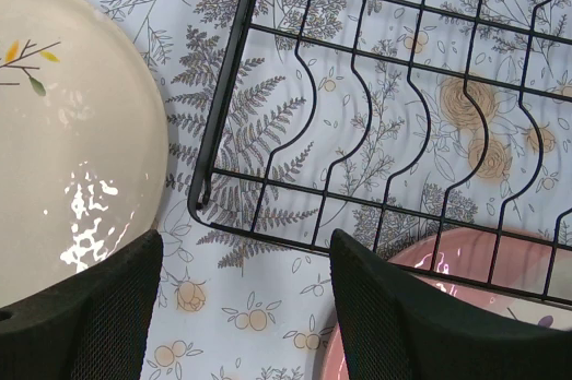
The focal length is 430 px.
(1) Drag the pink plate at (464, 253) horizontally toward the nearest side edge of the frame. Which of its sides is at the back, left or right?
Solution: left
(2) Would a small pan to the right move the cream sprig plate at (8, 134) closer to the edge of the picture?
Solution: yes
